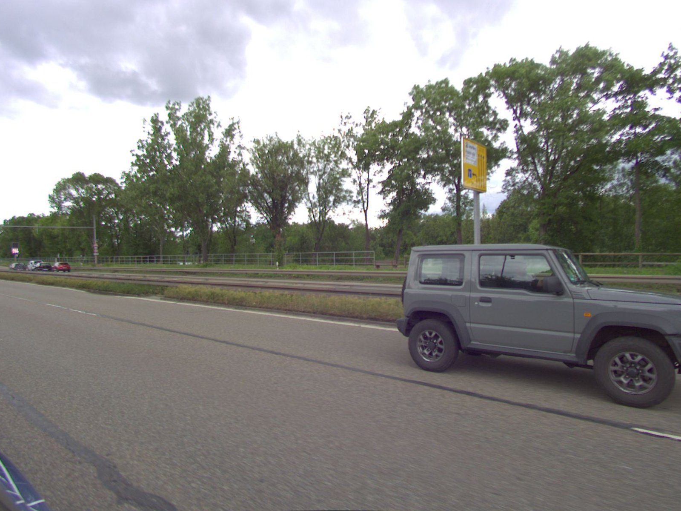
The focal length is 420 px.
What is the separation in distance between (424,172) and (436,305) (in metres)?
30.9

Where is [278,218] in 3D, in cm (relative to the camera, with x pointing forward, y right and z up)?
(3517, -511, 296)

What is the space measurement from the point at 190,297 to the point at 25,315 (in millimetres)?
5089

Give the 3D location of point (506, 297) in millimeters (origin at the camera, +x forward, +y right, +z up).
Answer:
(5141, 2006, -488)

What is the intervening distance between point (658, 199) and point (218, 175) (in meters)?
35.4

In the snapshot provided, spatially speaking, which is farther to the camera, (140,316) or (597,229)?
(597,229)

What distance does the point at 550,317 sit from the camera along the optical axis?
496cm

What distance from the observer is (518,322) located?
5361 mm

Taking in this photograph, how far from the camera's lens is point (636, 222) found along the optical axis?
29.2 m

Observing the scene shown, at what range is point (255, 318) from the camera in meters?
11.7

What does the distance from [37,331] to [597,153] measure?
2872 centimetres

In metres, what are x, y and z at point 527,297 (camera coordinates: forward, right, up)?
(5.05, 2.21, -0.48)

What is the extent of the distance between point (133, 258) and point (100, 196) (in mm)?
11386

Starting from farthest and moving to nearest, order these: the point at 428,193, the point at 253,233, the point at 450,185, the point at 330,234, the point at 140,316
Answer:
the point at 253,233 → the point at 330,234 → the point at 428,193 → the point at 450,185 → the point at 140,316

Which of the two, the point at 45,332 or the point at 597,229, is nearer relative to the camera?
the point at 45,332

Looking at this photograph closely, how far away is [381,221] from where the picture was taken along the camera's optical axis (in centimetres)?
3464

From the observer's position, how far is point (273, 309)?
1280cm

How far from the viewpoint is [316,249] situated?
4318cm

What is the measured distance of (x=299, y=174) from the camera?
35.2m

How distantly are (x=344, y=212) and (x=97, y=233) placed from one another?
1832 inches

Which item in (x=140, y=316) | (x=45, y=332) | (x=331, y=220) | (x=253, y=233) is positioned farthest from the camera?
(x=253, y=233)

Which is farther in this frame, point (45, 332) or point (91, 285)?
point (91, 285)

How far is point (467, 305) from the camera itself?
5469 millimetres
